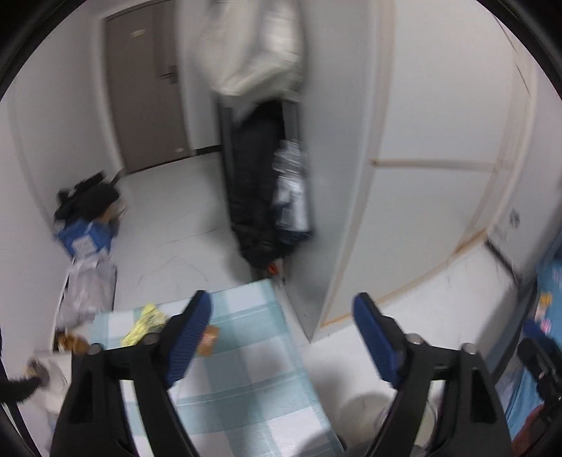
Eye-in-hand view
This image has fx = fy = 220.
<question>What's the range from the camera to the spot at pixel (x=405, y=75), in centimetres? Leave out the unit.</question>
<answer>21</answer>
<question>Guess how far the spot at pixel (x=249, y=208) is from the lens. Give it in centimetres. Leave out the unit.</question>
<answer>53</answer>
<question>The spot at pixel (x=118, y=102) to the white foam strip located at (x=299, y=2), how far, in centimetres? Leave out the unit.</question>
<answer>Can't see any white foam strip</answer>
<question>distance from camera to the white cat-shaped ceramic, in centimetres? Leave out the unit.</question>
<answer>No white cat-shaped ceramic in view</answer>
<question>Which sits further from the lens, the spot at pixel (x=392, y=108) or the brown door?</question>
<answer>brown door</answer>
